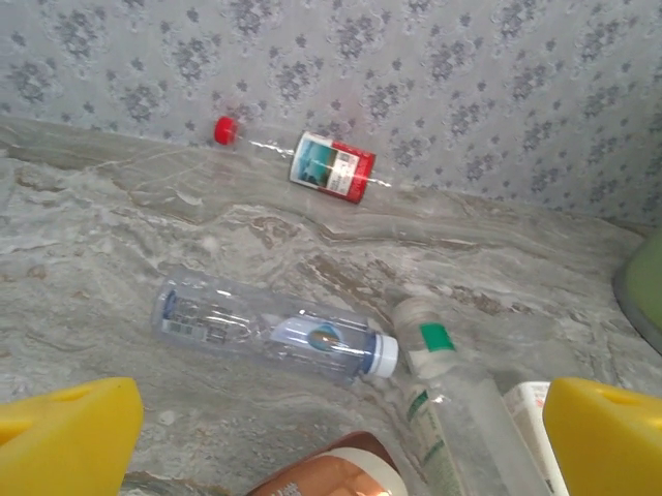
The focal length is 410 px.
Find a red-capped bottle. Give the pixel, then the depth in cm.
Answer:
[331,165], 46.3 cm

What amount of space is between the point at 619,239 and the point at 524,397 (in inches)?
17.63

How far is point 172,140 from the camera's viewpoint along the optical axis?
1.701 feet

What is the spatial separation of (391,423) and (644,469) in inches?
10.50

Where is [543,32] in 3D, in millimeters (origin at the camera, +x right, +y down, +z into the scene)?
(243, -254, 471)

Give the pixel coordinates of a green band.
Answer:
(437, 337)

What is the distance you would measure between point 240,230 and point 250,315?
153mm

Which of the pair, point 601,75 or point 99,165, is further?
point 601,75

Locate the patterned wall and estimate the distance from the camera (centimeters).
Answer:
(465, 83), 50.5 centimeters

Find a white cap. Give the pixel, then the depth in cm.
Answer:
[384, 357], 30.6 cm

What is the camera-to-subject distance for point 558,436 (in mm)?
88

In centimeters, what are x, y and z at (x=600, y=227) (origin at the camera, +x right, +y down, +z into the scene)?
(41.7, -3.3, 63.4)

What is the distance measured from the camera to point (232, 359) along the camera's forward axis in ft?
1.017

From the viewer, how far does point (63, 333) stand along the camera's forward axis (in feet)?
0.967

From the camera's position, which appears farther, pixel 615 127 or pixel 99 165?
pixel 615 127

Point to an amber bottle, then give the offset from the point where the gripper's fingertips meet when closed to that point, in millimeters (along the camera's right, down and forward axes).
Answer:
[336,470], offset (-1, 87, 128)

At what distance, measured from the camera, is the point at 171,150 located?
1.596 feet

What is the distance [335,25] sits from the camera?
444mm

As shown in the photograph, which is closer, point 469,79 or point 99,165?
point 99,165

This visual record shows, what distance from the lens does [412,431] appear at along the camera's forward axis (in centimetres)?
29.4

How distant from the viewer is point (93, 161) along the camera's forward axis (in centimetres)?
43.6

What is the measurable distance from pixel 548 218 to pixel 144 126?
0.580 m
